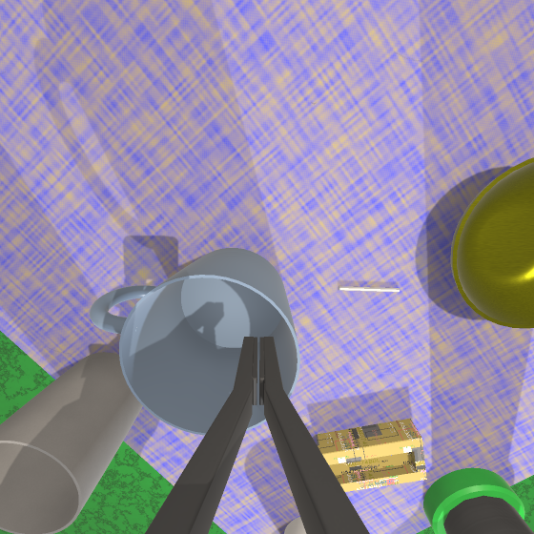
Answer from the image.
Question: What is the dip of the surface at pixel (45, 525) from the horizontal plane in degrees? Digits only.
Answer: 90

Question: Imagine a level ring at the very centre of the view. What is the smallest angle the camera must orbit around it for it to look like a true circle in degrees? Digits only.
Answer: 14

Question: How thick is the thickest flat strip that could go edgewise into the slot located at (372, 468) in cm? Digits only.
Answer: 2.5

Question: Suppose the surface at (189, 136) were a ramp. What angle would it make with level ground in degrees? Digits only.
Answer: 0

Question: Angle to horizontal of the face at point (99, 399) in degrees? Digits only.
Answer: 89

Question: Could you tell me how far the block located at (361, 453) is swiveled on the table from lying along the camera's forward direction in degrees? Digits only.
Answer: 72

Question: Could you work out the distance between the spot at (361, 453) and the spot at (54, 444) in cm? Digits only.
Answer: 24.0

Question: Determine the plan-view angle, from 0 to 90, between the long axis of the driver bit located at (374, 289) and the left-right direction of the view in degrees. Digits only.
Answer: 1

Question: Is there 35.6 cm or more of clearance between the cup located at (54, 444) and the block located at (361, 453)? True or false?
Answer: false

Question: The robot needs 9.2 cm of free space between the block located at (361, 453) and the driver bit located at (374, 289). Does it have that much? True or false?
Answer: true

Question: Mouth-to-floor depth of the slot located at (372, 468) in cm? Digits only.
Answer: 0.9

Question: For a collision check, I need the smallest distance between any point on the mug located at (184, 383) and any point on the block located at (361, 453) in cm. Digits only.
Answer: 11.7

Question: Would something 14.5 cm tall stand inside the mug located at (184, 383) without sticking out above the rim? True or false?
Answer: false

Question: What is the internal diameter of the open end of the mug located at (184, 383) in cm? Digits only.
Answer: 9.5

